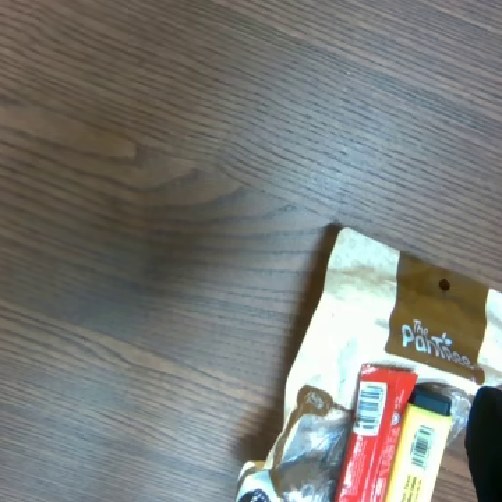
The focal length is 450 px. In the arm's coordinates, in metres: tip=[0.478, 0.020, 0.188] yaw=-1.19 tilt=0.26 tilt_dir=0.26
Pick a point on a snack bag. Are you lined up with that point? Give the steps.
Snack bag: at (410, 318)
Going straight down, the gripper lands at: (208, 246)
Offset right in the picture: about 0.118 m
Offset up in the picture: about -0.037 m
Picture right, in the arm's axes = (cos(yaw), sin(yaw)) = (cos(-1.19), sin(-1.19)) = (0.372, -0.928)
Picture up, in the arm's axes = (-sin(yaw), cos(yaw)) = (0.928, 0.372)
Move = offset right * picture right + offset up * picture up = 0.118 * (0.372, -0.928) + (-0.037) * (0.928, 0.372) = (0.010, -0.123) m
Goal = tip + move = (0.478, 0.020) + (0.010, -0.123) = (0.488, -0.103) m
Length of the move = sqrt(0.010^2 + (-0.123)^2) = 0.123 m
Lined up (within 0.02 m)? 0.123 >= 0.02, so no
